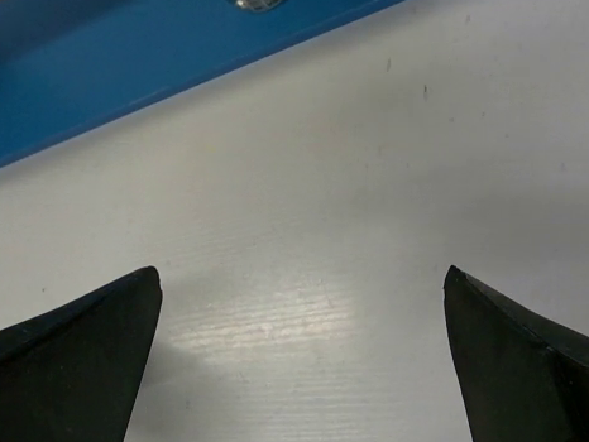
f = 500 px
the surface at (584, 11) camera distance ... 31.0 centimeters
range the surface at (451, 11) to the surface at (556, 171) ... 13.9 centimeters
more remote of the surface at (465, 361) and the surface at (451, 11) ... The surface at (451, 11)
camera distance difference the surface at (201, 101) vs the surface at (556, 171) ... 12.0 centimeters
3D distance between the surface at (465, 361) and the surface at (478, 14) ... 29.2 centimeters
